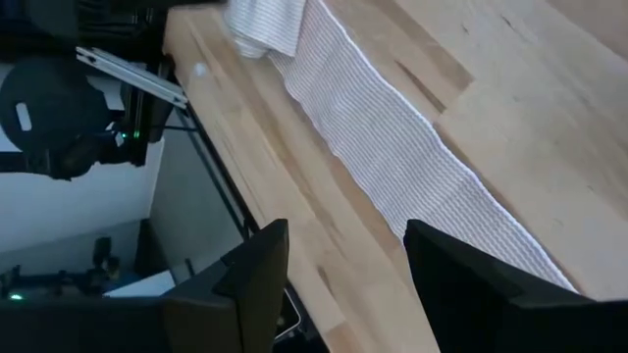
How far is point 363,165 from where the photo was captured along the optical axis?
0.247 metres

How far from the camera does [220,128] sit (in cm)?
40.0

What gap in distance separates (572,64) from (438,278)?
5.26 inches

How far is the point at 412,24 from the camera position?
0.648 feet

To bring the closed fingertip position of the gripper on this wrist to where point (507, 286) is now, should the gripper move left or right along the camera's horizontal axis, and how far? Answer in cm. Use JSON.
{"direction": "right", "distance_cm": 2.6}

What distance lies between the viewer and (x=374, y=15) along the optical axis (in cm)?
21.6

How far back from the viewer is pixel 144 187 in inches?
114.87

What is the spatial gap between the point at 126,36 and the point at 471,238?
51.1 cm

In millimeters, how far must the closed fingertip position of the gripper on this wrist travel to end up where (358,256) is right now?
169

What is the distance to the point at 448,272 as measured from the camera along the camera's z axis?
7.7 cm

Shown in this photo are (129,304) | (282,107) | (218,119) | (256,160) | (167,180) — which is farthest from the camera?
(167,180)

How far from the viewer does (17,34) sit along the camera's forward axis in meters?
0.376

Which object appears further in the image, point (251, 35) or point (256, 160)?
point (256, 160)

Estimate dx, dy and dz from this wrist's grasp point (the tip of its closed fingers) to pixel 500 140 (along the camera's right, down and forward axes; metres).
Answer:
(0.090, -0.039, 0.065)

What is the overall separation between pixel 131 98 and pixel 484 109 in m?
0.598

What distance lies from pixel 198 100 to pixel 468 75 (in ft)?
1.171

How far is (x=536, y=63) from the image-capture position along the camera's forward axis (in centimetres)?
15.6

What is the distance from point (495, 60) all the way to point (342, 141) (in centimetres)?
12.1

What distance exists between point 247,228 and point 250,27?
23.6 cm

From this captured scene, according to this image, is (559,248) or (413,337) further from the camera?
(413,337)

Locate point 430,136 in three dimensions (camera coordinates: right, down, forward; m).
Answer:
(0.071, -0.026, 0.203)

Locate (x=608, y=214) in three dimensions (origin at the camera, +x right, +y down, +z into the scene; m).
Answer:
(0.136, 0.017, 0.147)

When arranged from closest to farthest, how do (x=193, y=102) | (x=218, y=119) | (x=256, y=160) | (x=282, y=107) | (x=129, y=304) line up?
(x=129, y=304), (x=282, y=107), (x=256, y=160), (x=218, y=119), (x=193, y=102)

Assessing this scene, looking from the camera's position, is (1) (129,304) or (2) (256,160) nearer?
(1) (129,304)

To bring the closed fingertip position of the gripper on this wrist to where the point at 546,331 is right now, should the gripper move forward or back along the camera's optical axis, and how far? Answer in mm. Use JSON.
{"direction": "back", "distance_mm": 60}

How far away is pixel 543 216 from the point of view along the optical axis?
166 millimetres

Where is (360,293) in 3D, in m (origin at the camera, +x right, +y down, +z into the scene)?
(0.036, 0.101, 0.276)
